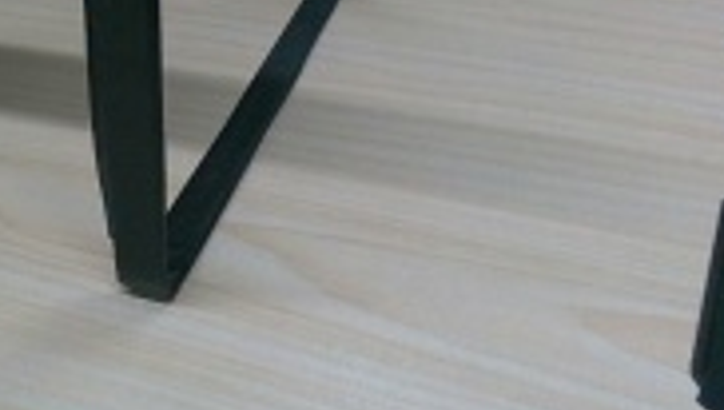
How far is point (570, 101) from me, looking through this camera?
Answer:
Approximately 11.8 cm.
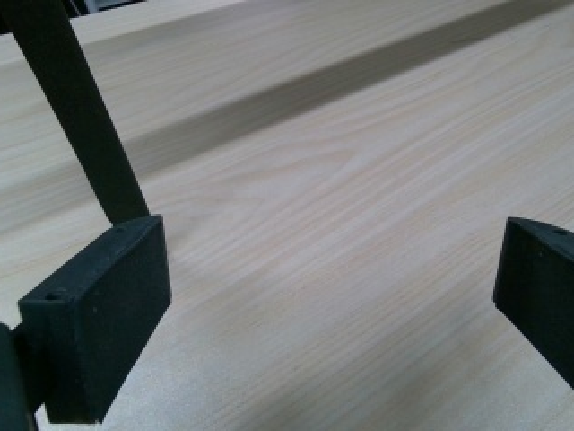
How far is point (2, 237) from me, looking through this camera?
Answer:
Approximately 20.7 cm.
